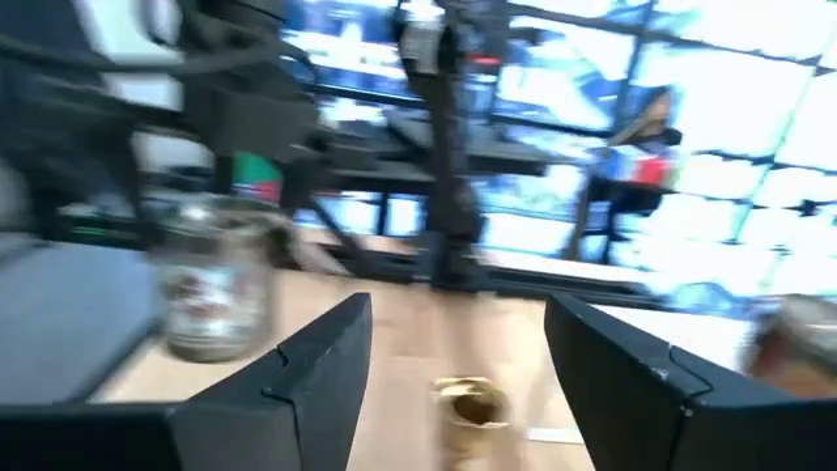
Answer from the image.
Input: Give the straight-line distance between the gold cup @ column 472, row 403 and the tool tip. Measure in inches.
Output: It measures 5 inches.
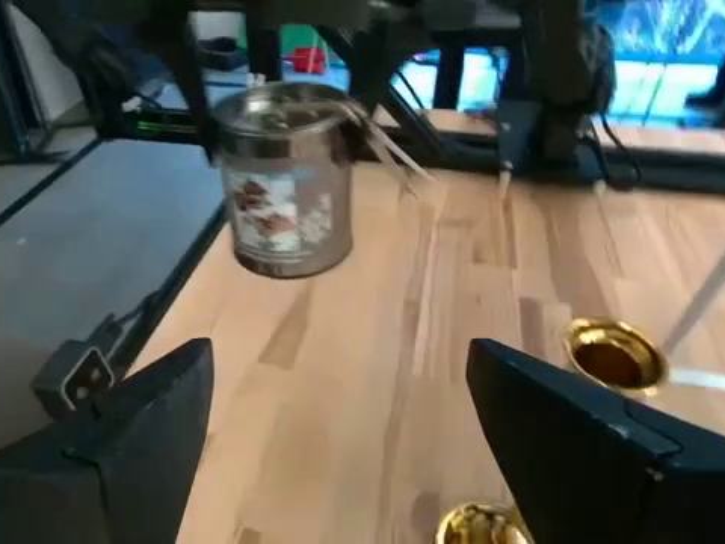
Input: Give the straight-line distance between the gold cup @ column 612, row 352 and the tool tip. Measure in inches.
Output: It measures 5 inches.
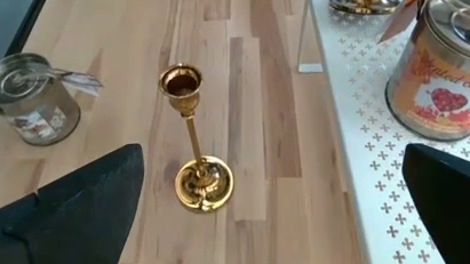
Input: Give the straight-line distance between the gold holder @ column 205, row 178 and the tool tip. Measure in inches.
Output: It measures 12 inches.
